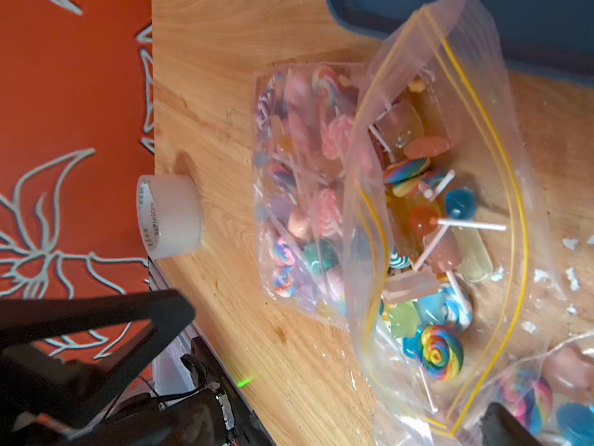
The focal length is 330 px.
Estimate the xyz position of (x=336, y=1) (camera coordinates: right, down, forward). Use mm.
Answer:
(24, -118, 193)

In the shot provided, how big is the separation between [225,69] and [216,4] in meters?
0.054

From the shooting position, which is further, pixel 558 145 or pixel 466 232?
pixel 466 232

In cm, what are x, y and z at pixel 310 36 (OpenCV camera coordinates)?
(1.1, -11.6, 22.8)

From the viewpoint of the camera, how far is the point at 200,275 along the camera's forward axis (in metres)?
0.451

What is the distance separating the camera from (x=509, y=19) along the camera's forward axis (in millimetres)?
126

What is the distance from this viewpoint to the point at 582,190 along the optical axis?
112 millimetres

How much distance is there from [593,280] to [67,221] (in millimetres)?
634

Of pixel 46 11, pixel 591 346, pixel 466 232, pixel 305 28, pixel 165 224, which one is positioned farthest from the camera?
pixel 46 11

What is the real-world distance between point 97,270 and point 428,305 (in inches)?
23.37

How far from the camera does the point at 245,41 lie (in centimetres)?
29.6

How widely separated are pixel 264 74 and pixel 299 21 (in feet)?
0.166

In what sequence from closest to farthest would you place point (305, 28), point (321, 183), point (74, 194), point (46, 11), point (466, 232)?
point (466, 232) < point (321, 183) < point (305, 28) < point (46, 11) < point (74, 194)

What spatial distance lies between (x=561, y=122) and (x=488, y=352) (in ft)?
0.331

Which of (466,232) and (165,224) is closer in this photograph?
(466,232)

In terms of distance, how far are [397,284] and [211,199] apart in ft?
0.898

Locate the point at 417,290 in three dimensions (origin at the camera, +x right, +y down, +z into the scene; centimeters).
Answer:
(6.1, 3.2, 16.1)

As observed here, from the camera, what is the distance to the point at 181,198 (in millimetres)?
412

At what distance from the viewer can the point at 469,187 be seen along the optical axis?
0.148 meters

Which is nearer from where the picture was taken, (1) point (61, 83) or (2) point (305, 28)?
(2) point (305, 28)

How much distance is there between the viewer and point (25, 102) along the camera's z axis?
48.7 centimetres

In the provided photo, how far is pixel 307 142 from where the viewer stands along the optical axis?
0.677 feet

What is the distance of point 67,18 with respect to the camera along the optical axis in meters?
0.477
